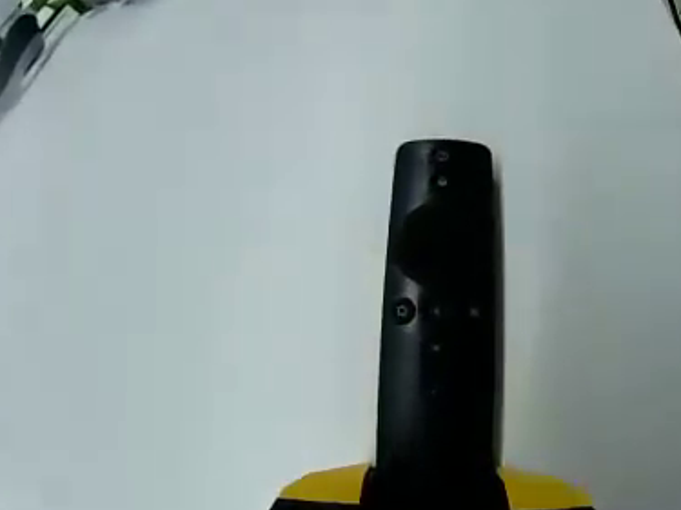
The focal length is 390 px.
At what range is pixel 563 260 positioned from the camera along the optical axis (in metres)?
0.12

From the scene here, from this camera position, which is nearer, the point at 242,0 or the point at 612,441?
the point at 612,441

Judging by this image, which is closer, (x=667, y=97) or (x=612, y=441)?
(x=612, y=441)

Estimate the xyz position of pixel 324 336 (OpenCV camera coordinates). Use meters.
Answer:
(-0.006, 0.029, 0.138)

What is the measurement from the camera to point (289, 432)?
0.13 metres

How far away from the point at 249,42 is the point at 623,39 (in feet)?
0.73

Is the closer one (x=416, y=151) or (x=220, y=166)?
(x=416, y=151)

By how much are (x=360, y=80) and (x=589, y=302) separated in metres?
0.14

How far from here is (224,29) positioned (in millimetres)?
221

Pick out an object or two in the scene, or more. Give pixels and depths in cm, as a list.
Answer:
- white bench (200,211): 17.1 cm
- black remote control (438,338): 10.9 cm

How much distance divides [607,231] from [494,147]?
5.8cm

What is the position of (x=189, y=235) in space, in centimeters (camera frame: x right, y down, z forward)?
(-7.1, -1.0, 16.8)

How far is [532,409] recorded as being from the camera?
11.1 cm

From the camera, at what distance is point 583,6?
164 millimetres

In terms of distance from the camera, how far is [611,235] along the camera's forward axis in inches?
4.77

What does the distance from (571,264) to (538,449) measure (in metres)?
0.07

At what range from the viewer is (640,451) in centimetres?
9.3

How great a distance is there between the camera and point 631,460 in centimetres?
9.3
